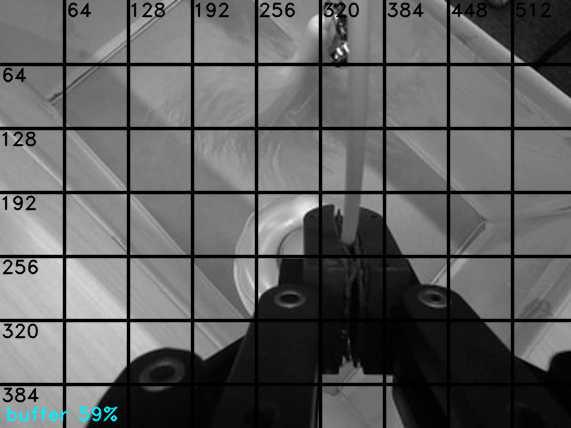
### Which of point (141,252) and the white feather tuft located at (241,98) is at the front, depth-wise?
point (141,252)

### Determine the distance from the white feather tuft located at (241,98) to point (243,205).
0.126 meters

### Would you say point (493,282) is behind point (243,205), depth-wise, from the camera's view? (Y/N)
N

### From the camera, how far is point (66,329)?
0.410 meters

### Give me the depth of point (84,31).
0.422 meters

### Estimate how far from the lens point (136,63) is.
0.456 meters

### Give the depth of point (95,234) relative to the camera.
0.426 meters

